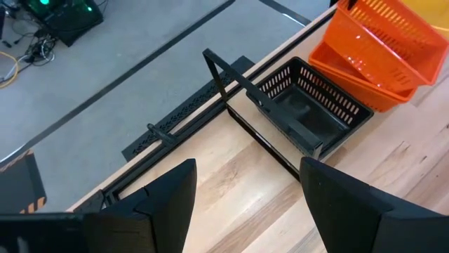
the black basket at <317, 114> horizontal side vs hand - right
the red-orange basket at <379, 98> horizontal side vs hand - right
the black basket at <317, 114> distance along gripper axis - 29 cm
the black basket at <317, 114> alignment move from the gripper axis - right by 15 cm; down by 6 cm
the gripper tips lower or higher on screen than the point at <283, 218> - higher
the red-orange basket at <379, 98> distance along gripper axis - 22 cm
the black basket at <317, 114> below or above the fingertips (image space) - above
